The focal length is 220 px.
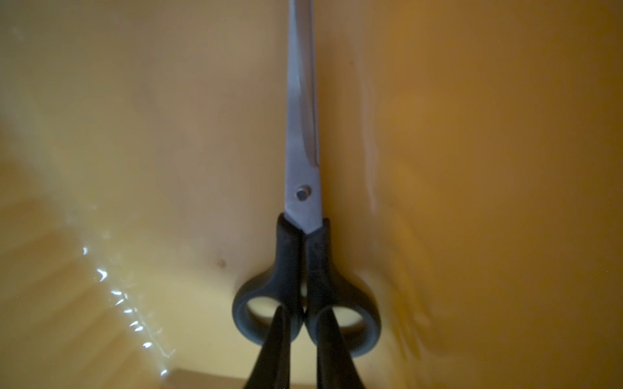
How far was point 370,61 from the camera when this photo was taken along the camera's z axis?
61mm

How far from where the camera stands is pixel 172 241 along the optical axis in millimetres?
96

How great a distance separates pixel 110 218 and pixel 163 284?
0.038m

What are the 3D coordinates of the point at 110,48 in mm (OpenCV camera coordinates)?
(-63, -44, 71)

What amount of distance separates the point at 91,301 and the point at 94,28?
11.3 centimetres

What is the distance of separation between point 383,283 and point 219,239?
0.230 feet

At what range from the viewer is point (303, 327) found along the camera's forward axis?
0.106m

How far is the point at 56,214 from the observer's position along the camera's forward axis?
0.318ft

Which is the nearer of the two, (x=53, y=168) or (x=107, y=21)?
(x=107, y=21)

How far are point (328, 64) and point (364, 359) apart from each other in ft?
0.404

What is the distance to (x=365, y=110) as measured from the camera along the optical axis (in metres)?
0.066

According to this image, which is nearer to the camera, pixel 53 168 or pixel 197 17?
pixel 197 17

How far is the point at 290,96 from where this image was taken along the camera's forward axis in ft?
0.213

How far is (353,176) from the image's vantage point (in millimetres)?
75

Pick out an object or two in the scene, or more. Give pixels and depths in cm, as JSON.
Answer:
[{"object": "black-handled steel scissors", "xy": [304, 202], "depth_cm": 7.4}]

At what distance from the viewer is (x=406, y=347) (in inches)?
3.91

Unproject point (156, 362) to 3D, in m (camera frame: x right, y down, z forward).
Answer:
(-0.091, 0.097, 0.133)
